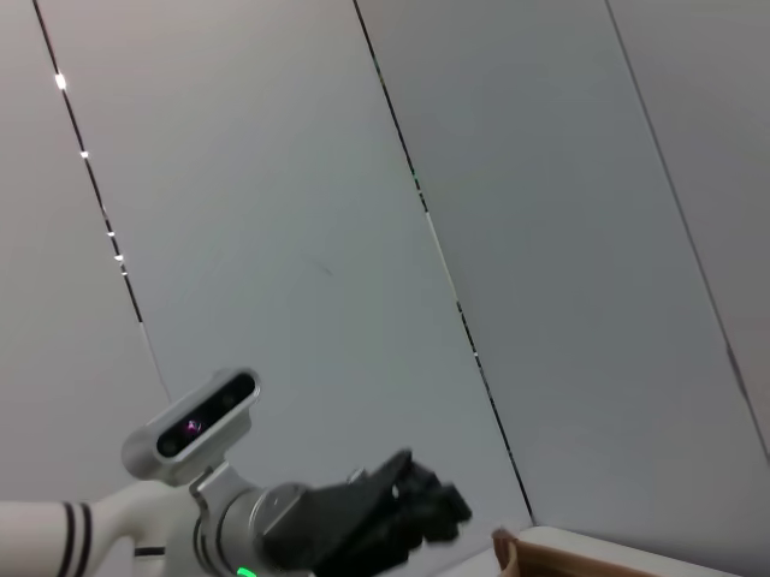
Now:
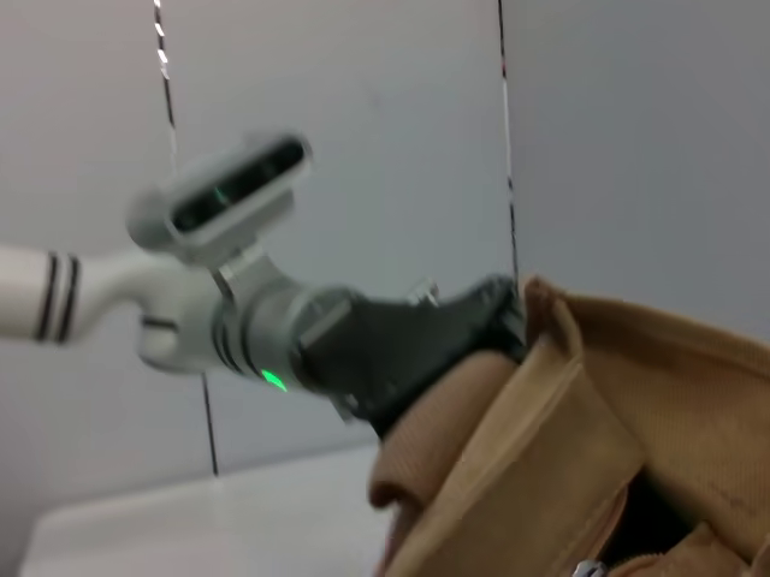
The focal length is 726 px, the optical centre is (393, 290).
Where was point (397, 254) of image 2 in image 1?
[376, 401]
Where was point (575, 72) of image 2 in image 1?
[489, 209]
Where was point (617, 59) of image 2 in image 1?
[520, 192]
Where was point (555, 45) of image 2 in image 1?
[466, 190]
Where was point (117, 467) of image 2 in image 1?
out of view
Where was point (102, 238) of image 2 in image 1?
[101, 457]
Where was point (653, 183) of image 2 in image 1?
[581, 286]
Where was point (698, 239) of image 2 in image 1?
[633, 326]
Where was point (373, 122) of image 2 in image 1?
[326, 289]
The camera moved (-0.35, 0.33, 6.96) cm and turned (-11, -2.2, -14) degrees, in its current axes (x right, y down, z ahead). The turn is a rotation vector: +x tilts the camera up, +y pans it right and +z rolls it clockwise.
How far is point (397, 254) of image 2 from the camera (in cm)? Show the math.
In image 1: (376, 401)
Lens distortion: small
With the camera's turn undone = (376, 401) rotated by (11, 2.2, 14) degrees = (395, 258)
Shift in y = 258 - 254 = 4 px, too small to triangulate
Estimated depth ~ 88.3 cm
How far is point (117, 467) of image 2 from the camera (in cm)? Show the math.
In image 1: out of view, so can't triangulate
Estimated depth ~ 82.0 cm
